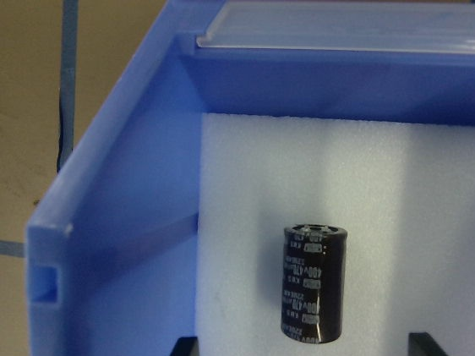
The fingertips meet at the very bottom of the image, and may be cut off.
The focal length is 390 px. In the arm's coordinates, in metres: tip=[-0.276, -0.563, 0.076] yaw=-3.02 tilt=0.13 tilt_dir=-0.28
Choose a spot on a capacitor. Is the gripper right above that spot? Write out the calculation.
Capacitor: at (314, 247)
Spot straight below the gripper: (304, 329)
Error right in the picture ≈ 0.006 m
Error up in the picture ≈ 0.039 m
Picture right, in the arm's axes = (cos(yaw), sin(yaw)) = (cos(-3.02), sin(-3.02)) = (-0.993, -0.121)
Picture up, in the arm's axes = (-sin(yaw), cos(yaw)) = (0.121, -0.993)
Move = error right * picture right + error up * picture up = 0.006 * (-0.993, -0.121) + 0.039 * (0.121, -0.993) = (-0.001, -0.039) m
New position = tip + move = (-0.276, -0.563) + (-0.001, -0.039) = (-0.277, -0.602) m
Distance to move = sqrt((-0.001)^2 + (-0.039)^2) = 0.039 m
Lined up (within 0.02 m)? 0.039 >= 0.02, so no
